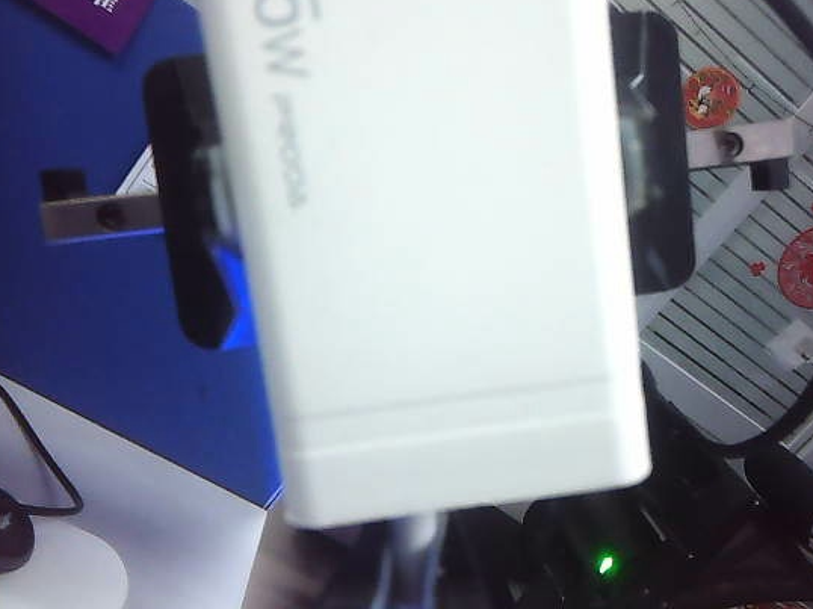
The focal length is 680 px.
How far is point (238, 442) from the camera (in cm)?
75.4
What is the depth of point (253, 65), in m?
0.070
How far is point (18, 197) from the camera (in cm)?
64.3
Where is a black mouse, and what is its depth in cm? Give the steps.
Pixel: (9, 534)
Endpoints: (9, 494), (9, 570)
Span in pixels = 570 − 494 = 76 px
Actual span ≈ 5.3 cm
Depth = focal length × actual span / span in pixels = 680 × 5.3 / 76 = 47.4 cm
